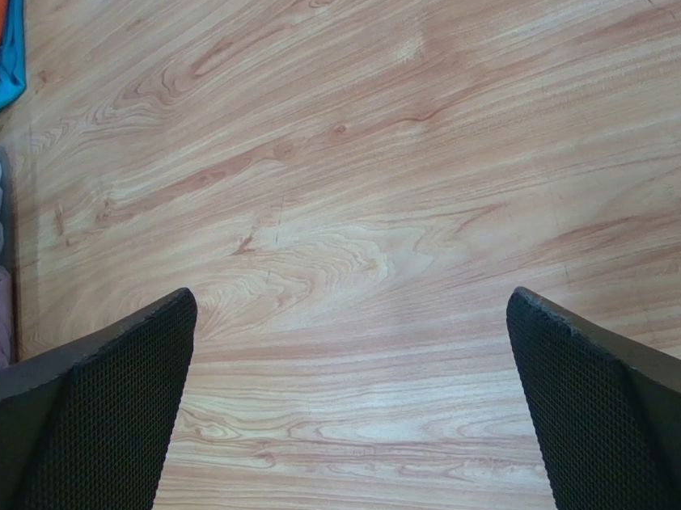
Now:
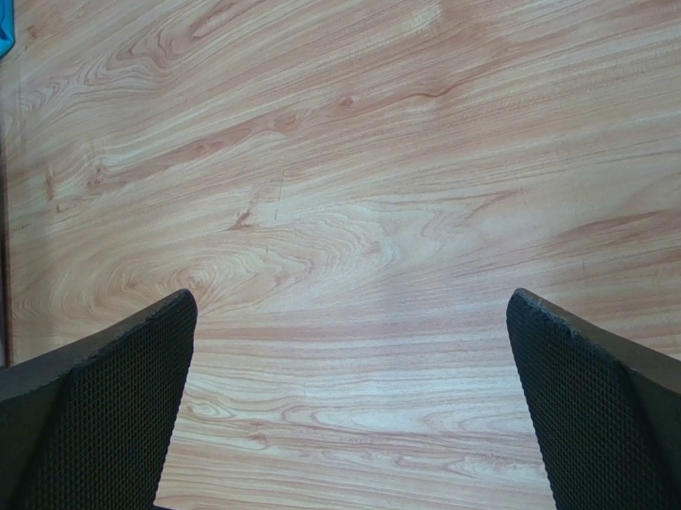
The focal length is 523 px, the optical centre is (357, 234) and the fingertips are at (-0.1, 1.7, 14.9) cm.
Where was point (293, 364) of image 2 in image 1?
[297, 381]
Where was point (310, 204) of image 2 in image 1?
[309, 227]
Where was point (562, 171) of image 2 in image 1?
[542, 184]
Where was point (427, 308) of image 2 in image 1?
[423, 320]
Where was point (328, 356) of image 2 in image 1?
[331, 372]
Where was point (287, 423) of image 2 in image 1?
[293, 439]
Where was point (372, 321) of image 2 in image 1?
[371, 335]
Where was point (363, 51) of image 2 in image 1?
[354, 81]
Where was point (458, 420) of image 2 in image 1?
[457, 426]
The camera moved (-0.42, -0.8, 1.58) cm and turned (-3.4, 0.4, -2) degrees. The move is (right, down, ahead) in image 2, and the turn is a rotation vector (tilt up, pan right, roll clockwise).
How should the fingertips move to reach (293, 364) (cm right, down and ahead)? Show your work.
Same point in image 1: (297, 381)
Lens distortion: small
Without the rotation = (297, 381) rotated by (3.4, -0.4, 2) degrees = (290, 346)
Shift in y = 346 - 364 = -18 px
Pixels from centre = 346 - 234 = 112 px
Depth = (focal length * move down - pixels from centre * move ahead) / shift = (523 * (-0.8) - 112 * 1.58) / (-18) = (-418.4 - 176.96) / (-18) = -595.36 / (-18) = 33.1 cm
Right of the camera = (x - centre x) * depth / focal length = (293 - 357) * 33.1 / 523 = -4.1 cm
Down from the camera = (y - centre y) * depth / focal length = (364 - 234) * 33.1 / 523 = 8.2 cm
Offset = (right, down, depth) - fingertips = (-4.1, 8.2, 33.1) - (-0.1, 1.7, 14.9) = (-4.0, 6.5, 18.2) cm
Between the fingers? no
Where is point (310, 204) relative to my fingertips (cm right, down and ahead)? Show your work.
Same point in image 1: (309, 227)
Lens distortion: small, but there's too little parallax to triangulate reliably
Estimated depth: about 32.6 cm
Right of the camera = (x - centre x) * depth / focal length = (310 - 357) * 32.6 / 523 = -2.9 cm
Down from the camera = (y - centre y) * depth / focal length = (204 - 234) * 32.6 / 523 = -1.9 cm
Offset = (right, down, depth) - fingertips = (-2.9, -1.9, 32.6) - (-0.1, 1.7, 14.9) = (-2.8, -3.6, 17.7) cm
Between the fingers? no
